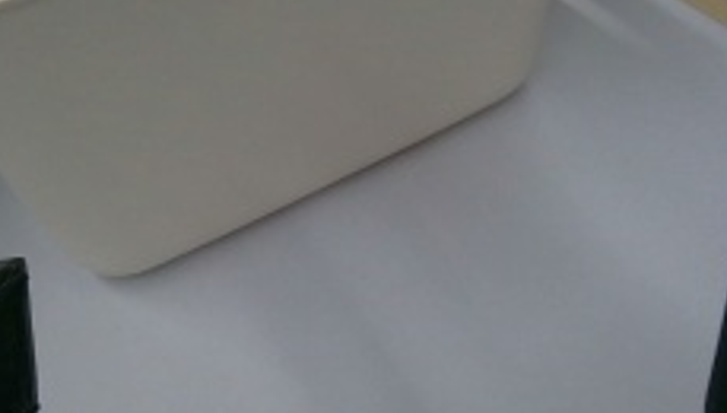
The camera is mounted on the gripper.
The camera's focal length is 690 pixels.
Question: The point at <55, 265> vs the point at <100, 220>, which is nearer the lens?
Answer: The point at <100, 220>

Question: Please determine how far apart the point at <646, 128> and the point at <687, 144> are.
Answer: 1.9 centimetres

Question: At what distance from the camera does the point at <96, 7> appear?
Answer: 19.1 centimetres

Question: How far is the point at <55, 265> located from the point at <468, 115>?
Answer: 20.5 centimetres

Question: I want to know how far the point at <379, 252> is from the camera.
Answer: 30.0 centimetres

Question: From the camera, how far is the point at <687, 144>?
Answer: 32.8 centimetres

